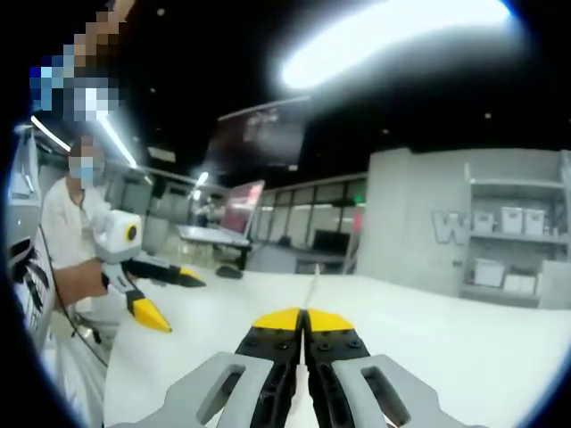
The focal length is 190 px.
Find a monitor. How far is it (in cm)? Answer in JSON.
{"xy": [243, 198], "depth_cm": 82.6}
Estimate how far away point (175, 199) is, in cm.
397.0
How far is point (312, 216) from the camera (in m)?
4.602
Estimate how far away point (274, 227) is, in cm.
532.5
